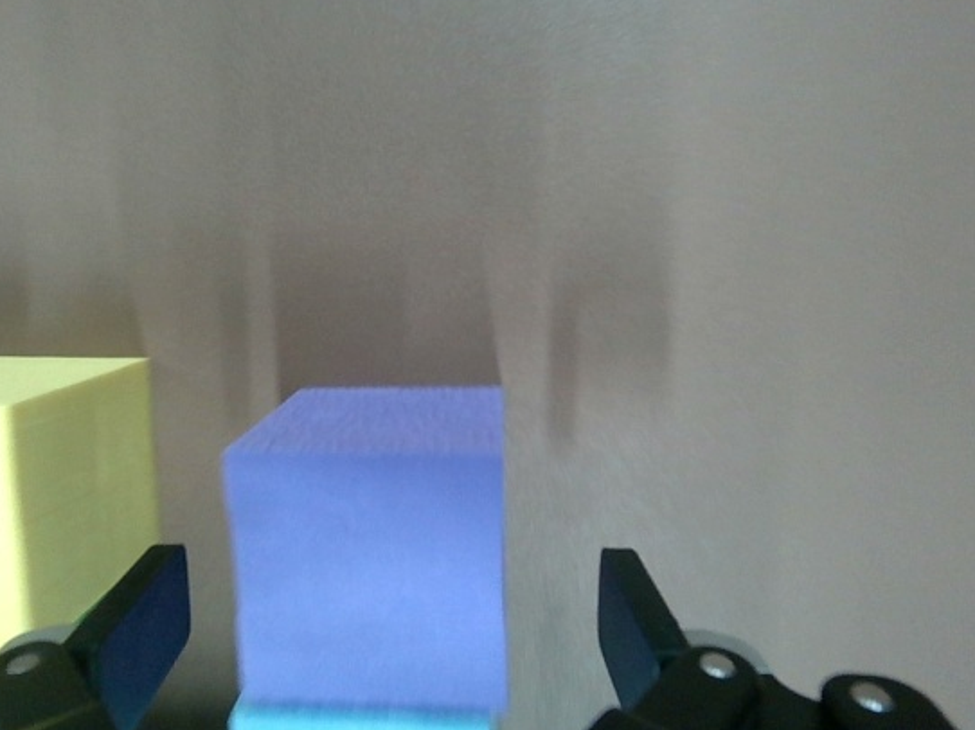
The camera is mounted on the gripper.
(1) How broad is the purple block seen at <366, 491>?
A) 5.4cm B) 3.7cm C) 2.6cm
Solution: A
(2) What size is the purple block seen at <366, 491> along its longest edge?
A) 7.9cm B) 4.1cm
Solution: A
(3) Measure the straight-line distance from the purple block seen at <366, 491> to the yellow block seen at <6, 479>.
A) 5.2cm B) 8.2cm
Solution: B
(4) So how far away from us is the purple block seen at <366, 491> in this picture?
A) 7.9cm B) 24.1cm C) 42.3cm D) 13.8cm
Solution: D
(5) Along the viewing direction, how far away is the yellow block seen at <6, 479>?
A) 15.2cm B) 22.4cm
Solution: A
